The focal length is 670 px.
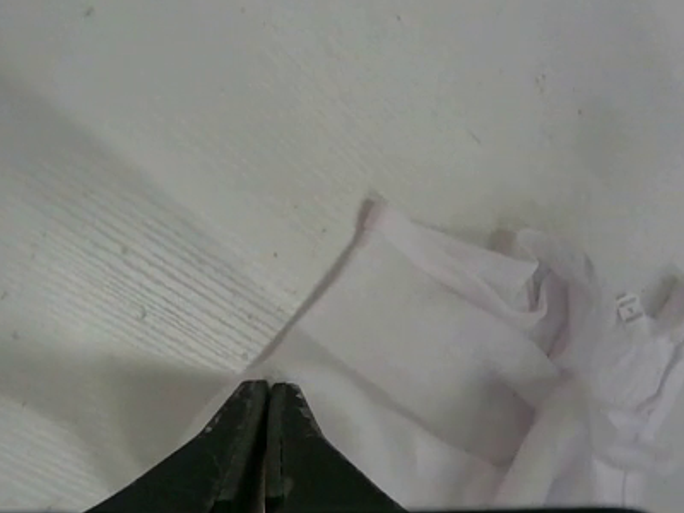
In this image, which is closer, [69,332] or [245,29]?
[69,332]

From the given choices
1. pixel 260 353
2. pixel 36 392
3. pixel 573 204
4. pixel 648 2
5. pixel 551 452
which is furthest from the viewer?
pixel 648 2

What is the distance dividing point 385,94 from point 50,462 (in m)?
0.22

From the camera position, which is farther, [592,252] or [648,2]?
[648,2]

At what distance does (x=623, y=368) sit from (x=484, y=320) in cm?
14.5

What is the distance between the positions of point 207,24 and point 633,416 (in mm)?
378

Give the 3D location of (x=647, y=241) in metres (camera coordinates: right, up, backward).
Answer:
(0.210, 0.009, -0.479)

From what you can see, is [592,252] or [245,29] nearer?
[245,29]

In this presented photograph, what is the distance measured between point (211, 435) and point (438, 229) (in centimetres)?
26.1

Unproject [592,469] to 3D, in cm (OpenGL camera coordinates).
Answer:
(16.1, -13.7, -42.9)

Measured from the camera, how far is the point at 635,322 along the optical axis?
1.530 ft

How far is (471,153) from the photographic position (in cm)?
36.8

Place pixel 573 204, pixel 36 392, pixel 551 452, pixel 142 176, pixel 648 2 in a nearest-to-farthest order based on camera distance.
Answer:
pixel 36 392
pixel 142 176
pixel 551 452
pixel 573 204
pixel 648 2

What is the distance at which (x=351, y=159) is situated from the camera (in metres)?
0.32

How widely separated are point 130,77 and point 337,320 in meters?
0.14

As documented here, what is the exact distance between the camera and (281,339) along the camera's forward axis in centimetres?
28.8

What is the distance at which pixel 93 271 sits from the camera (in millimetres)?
239

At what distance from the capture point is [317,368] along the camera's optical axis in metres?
0.30

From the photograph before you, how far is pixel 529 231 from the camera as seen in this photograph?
397 millimetres

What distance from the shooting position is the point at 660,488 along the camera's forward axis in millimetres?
488

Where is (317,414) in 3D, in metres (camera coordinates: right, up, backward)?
(-0.011, -0.072, -0.299)

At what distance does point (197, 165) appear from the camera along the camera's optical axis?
0.27m

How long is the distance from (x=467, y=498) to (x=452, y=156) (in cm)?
18.3
